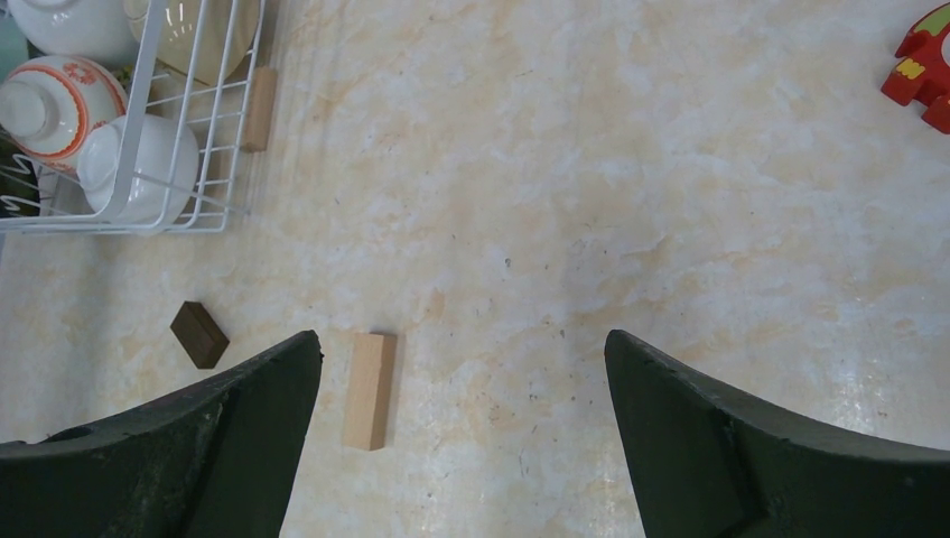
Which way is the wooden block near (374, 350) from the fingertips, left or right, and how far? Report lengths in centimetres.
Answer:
left: 6.3
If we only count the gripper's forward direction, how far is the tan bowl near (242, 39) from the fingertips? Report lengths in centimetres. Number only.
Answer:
34.4
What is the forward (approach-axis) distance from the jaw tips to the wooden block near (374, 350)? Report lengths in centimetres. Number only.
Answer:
8.8
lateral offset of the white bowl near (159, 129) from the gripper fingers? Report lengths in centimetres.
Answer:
left: 26.2
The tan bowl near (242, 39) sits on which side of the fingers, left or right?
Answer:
left
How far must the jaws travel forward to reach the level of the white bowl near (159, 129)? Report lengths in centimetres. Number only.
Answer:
27.4
